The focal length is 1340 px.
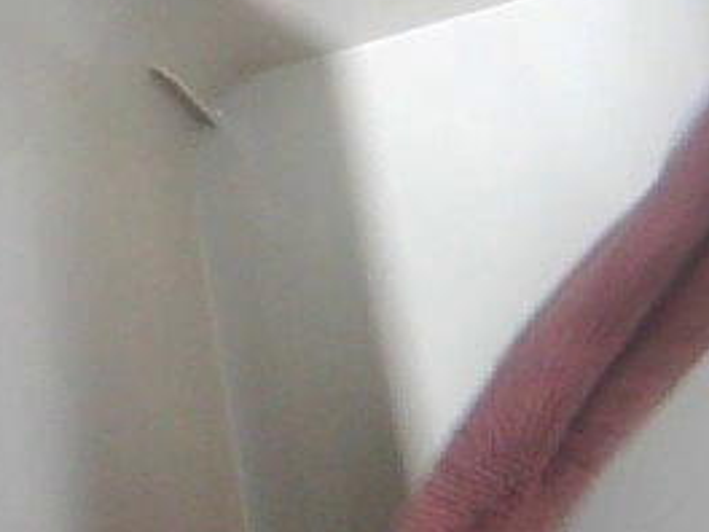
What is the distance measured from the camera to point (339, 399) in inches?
16.89

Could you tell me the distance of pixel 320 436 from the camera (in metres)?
0.43

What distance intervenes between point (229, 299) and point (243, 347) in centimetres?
1.8

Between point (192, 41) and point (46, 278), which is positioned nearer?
point (46, 278)

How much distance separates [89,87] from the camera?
0.40 m

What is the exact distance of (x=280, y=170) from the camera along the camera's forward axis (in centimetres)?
45.6

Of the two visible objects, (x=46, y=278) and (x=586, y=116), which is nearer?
(x=46, y=278)

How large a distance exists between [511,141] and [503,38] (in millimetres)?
36

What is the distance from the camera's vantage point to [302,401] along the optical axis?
43.1 centimetres

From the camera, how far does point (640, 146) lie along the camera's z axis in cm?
42.9

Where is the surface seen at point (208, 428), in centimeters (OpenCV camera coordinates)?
(-4.6, 5.2, 42.3)

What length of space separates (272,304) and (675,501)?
0.466ft

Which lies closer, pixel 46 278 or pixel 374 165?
pixel 46 278

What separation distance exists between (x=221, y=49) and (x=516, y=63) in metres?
0.10

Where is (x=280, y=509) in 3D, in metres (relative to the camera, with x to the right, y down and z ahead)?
(-0.023, 0.077, 0.423)

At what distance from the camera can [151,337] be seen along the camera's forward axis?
40.3 cm

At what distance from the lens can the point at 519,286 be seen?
0.43m
